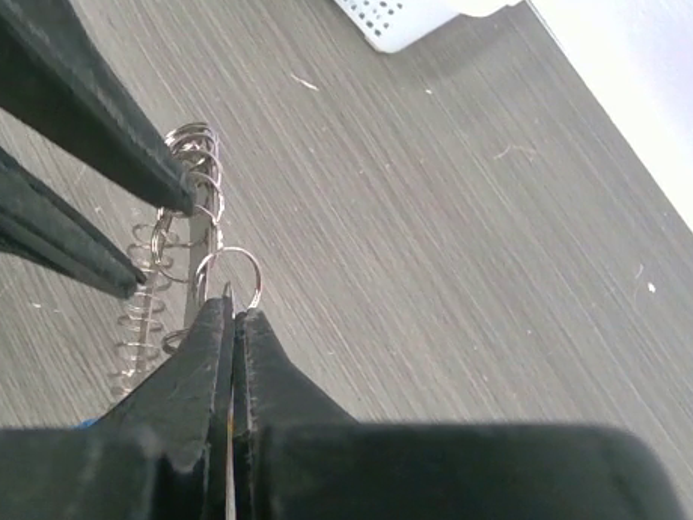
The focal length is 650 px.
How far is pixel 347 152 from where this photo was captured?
0.498 metres

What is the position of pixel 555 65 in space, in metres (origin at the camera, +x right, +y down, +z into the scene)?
(0.205, -0.196, 0.684)

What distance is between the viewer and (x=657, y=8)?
659mm

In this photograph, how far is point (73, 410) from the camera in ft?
1.078

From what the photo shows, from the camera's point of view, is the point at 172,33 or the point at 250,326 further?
the point at 172,33

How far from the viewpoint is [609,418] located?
0.526 metres

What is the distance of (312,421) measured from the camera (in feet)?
0.266

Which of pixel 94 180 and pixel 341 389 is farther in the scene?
pixel 341 389

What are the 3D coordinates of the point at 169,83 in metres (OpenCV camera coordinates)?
(-0.124, -0.123, 0.439)

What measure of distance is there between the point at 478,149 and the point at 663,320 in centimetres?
21.7

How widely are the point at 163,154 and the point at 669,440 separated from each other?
530 mm

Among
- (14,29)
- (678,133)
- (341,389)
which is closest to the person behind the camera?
(14,29)

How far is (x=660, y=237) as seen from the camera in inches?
25.71

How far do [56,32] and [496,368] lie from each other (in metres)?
0.426

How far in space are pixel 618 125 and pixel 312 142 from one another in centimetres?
36.5

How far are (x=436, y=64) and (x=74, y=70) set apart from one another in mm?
514

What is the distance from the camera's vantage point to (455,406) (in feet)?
1.500

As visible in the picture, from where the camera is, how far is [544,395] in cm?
50.2

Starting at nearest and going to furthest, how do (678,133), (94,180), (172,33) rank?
(94,180), (172,33), (678,133)

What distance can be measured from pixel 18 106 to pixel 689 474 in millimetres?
565

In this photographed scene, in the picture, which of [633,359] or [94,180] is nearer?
[94,180]

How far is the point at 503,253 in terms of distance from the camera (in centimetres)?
53.9

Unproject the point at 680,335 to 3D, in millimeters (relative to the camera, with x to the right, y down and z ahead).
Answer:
(281, 64, 607)
